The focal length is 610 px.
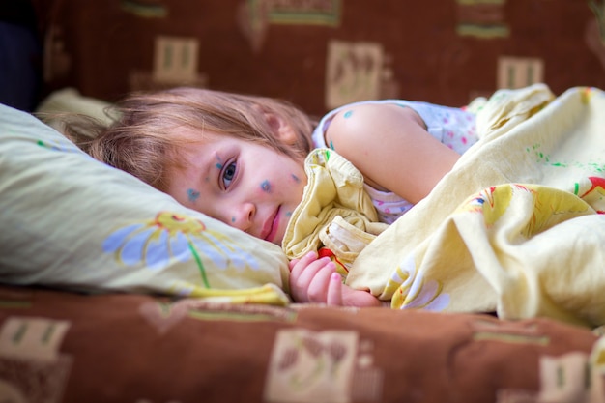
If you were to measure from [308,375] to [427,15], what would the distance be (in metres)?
1.16

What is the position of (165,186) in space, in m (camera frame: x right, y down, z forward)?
(-0.21, -0.02, 0.92)

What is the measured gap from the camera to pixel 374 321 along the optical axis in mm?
624

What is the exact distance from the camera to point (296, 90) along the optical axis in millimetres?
1521

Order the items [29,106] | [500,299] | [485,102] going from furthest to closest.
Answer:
[29,106]
[485,102]
[500,299]

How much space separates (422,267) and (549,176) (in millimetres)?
323

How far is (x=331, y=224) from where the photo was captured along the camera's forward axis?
2.91 feet

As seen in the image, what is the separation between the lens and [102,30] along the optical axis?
1488 mm

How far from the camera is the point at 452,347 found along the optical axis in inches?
22.2

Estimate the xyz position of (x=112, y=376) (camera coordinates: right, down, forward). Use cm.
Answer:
(-17, 16, 55)

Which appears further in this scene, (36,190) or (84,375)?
(36,190)

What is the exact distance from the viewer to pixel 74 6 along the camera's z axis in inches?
57.7

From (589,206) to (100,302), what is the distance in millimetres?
626

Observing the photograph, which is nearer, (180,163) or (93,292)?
(93,292)

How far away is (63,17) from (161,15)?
0.23 m

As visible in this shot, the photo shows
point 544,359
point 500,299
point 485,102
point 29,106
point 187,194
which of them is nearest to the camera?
point 544,359

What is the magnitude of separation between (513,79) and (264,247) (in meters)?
0.97

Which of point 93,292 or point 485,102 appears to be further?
point 485,102

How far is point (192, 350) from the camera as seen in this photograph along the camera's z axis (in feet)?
1.85

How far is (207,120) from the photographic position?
992 millimetres

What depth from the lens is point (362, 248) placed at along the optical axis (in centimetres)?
87

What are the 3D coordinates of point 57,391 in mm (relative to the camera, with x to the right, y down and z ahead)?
(-218, 169, 543)

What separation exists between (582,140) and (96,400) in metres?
0.87
